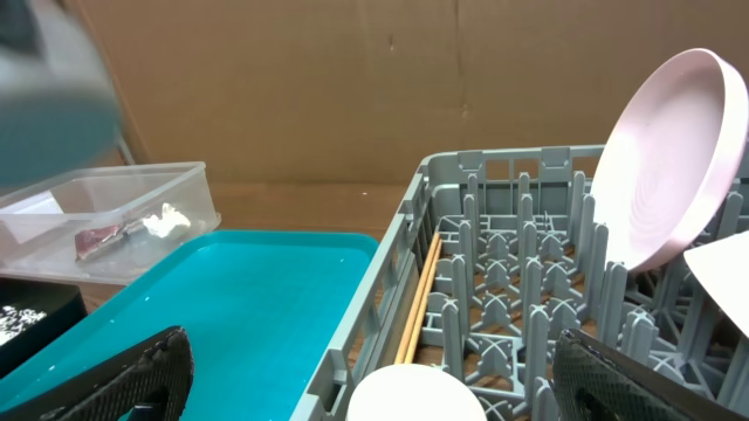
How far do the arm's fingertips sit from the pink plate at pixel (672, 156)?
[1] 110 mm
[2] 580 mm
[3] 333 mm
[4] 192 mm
3
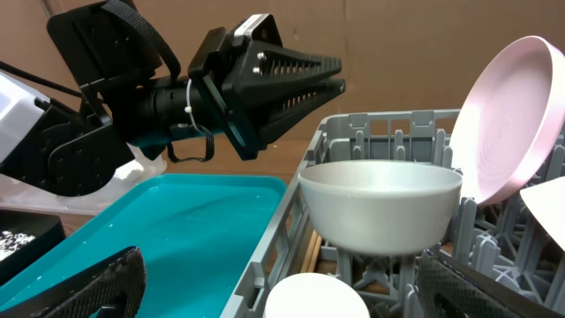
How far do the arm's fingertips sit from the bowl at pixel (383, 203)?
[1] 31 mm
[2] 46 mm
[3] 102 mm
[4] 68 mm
3
